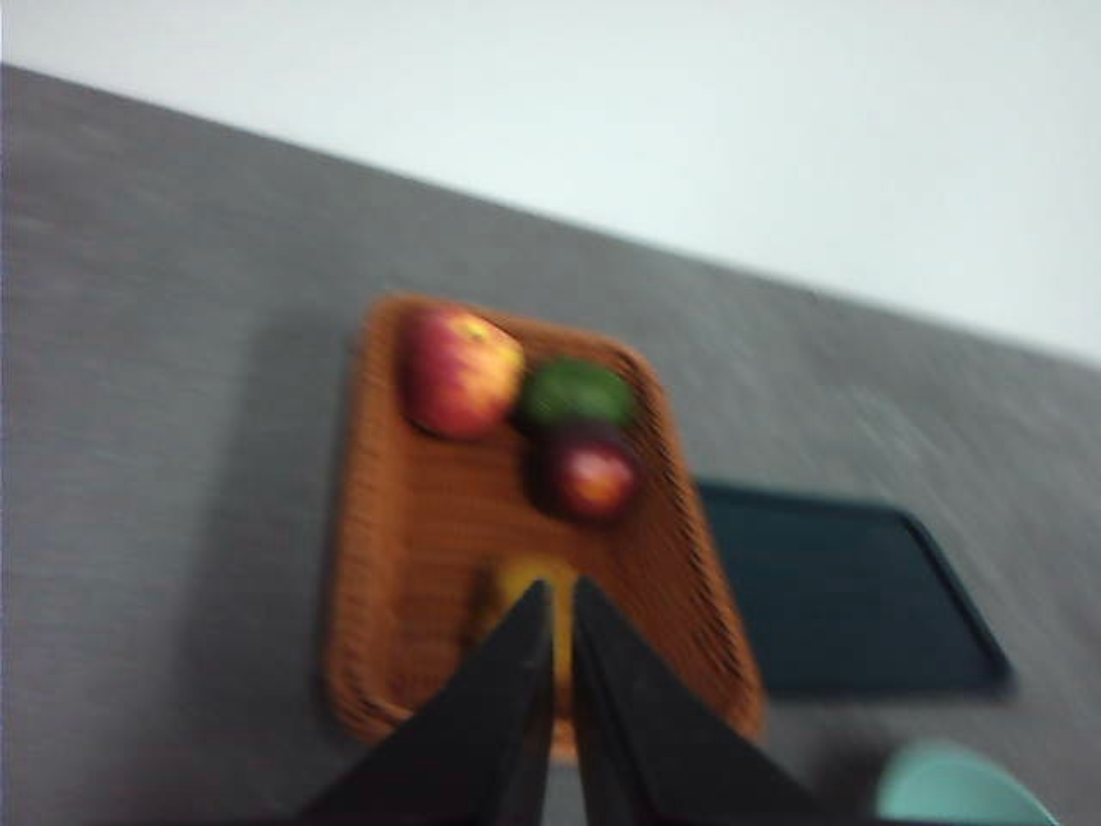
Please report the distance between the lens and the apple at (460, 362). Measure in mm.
444 millimetres
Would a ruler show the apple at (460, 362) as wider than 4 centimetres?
yes
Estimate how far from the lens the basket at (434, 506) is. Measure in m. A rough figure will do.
0.44 metres
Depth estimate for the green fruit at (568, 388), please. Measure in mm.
485 millimetres
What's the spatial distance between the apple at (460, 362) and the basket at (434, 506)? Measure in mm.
83 millimetres
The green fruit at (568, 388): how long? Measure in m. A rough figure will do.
0.07 metres
